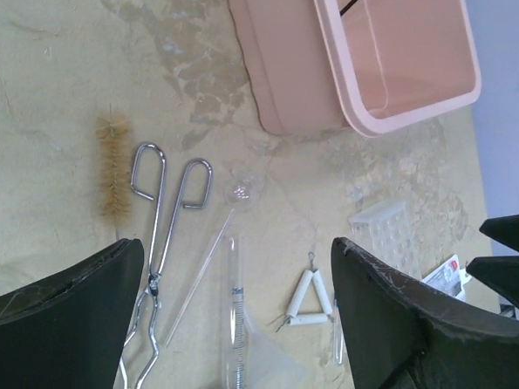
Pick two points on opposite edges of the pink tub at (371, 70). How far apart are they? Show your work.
Real span ≈ 23.9 cm
Opposite edges: (243, 53), (474, 53)
Apparent span = 474 - 243 = 231 px
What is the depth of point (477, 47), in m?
0.668
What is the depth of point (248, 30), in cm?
37.1
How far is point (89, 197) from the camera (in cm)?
29.9
